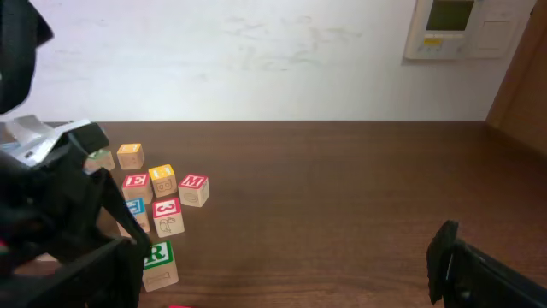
> The green-edged block at (160, 257) — how far ahead of the fingertips along the approach axis? I need it in centimeters. Answer in a sentence.
The gripper's remaining advance to be level with the green-edged block at (160, 257) is 12.5 centimetres.
> What left-right and up-down translation of the end effector aligns it with the green-edged block at (160, 257), leaving depth alone? I need it in centimeters. Answer in a sentence.
The in-plane displacement between the gripper axis and the green-edged block at (160, 257) amounts to 10.6 centimetres to the left and 12.9 centimetres down.
